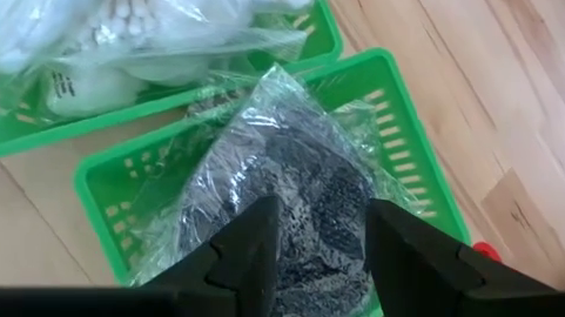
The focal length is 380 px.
[request] The spot at (416,132) from the spot at (445,258), distance, in centimeters?
[reply] 13.0
[request] Of the spot at (560,190) and the spot at (141,142), which has the smaller depth?
[reply] spot at (141,142)
[request] How much farther from the viewer is the spot at (293,93) than the spot at (72,18), in centimeters?
[reply] 2.9
[request] Quick one: depth of the spot at (445,258), in centimeters?
[reply] 6.9
